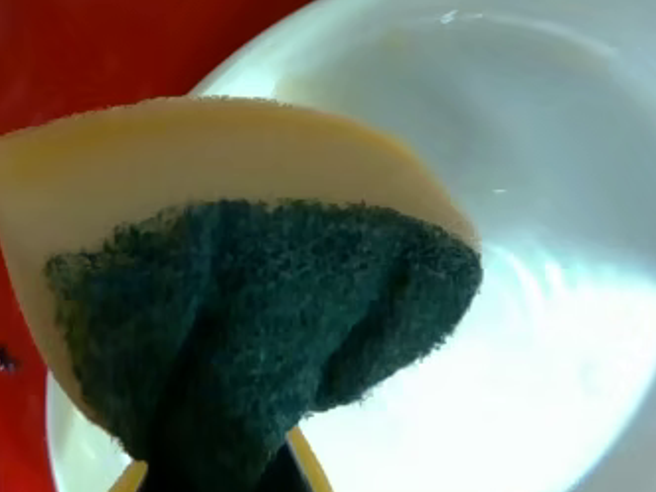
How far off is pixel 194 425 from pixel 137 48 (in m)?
0.09

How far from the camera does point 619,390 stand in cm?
20.0

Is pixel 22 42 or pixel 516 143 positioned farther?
pixel 516 143

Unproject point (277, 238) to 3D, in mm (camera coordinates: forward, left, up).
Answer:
(76, 6, 1)

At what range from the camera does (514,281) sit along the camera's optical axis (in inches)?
6.95

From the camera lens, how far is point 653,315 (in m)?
0.19

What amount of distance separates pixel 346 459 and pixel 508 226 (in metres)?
0.07

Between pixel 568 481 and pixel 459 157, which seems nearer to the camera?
pixel 459 157

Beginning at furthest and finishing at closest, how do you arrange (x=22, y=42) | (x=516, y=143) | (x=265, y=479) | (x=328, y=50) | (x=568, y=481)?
(x=568, y=481), (x=516, y=143), (x=328, y=50), (x=22, y=42), (x=265, y=479)

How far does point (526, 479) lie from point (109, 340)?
0.540 feet

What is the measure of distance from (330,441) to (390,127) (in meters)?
0.09

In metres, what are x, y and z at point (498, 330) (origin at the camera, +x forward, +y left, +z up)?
(0.181, -0.044, -0.022)

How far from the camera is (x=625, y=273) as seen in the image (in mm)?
187

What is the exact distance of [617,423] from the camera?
0.673 ft

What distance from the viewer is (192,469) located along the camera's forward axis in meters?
0.07

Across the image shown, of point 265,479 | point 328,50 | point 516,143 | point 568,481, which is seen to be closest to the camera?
point 265,479

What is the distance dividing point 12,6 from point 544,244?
0.14m

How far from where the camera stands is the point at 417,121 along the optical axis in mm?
152

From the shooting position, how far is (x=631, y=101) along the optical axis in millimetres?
169

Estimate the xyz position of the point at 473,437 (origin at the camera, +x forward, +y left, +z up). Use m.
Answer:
(0.191, -0.040, -0.054)

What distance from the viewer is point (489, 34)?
0.15 metres

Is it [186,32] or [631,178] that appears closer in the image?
[186,32]

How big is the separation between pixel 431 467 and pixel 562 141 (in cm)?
9.5
